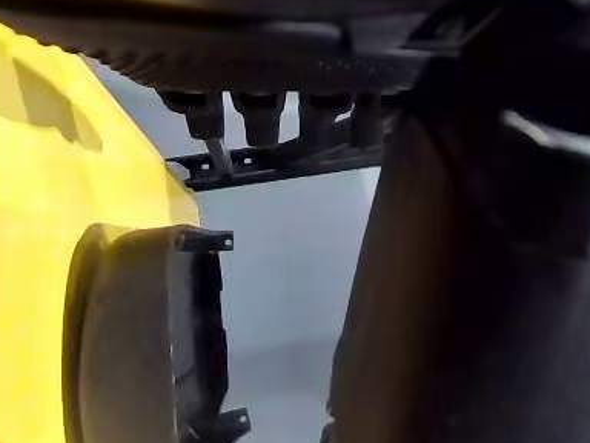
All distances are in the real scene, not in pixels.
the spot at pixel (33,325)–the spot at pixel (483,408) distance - 16 cm.
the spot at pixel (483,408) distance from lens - 6 cm.
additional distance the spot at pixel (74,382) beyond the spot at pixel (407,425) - 13 cm.
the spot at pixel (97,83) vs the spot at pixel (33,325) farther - The spot at pixel (97,83).
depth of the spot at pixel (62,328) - 19 cm.
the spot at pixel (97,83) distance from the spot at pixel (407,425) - 27 cm.
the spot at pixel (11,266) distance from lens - 15 cm.
